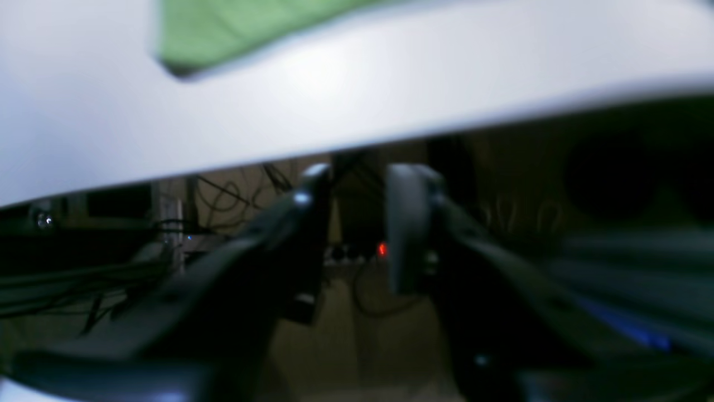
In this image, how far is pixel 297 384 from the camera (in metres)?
0.93

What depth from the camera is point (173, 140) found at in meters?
0.21

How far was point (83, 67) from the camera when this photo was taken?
22.0 cm

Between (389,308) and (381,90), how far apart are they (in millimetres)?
838

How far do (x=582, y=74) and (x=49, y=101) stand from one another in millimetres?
361

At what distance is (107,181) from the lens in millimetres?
210

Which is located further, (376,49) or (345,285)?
(345,285)

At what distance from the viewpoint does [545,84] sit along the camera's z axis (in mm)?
172

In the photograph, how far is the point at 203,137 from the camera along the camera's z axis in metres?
0.20

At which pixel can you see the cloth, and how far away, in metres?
(223, 33), 0.204 metres

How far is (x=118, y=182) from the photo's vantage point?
21.0 cm

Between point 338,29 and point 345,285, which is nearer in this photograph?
point 338,29

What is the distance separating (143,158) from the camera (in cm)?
20.9

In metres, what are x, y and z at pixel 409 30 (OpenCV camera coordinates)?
(0.028, -0.107, 0.186)

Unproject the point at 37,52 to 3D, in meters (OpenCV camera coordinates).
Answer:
(-0.248, -0.116, 0.224)

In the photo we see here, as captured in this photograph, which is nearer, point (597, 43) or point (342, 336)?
point (597, 43)

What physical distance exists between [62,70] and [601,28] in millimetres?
364

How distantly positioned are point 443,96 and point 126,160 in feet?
0.71
